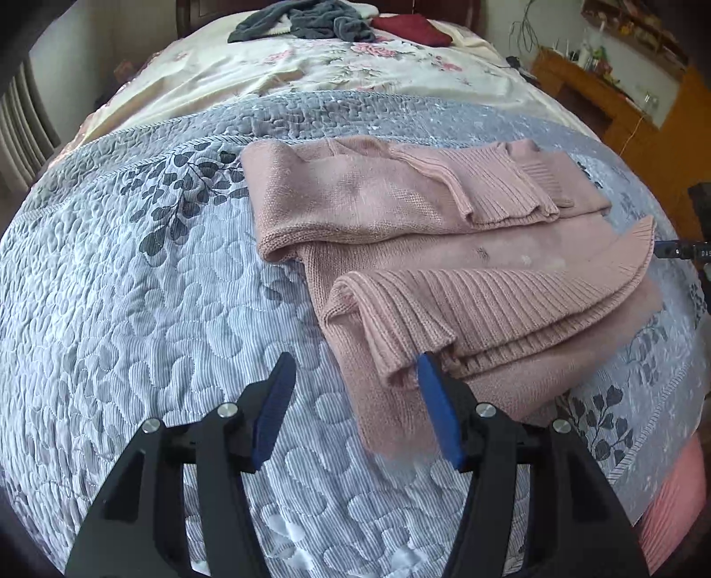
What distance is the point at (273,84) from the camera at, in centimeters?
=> 38.8
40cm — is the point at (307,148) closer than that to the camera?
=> Yes
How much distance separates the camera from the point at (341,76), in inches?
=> 18.4
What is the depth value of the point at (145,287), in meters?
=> 0.169
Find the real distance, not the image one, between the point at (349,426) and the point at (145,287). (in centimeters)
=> 18.4
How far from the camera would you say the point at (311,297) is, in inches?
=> 7.3
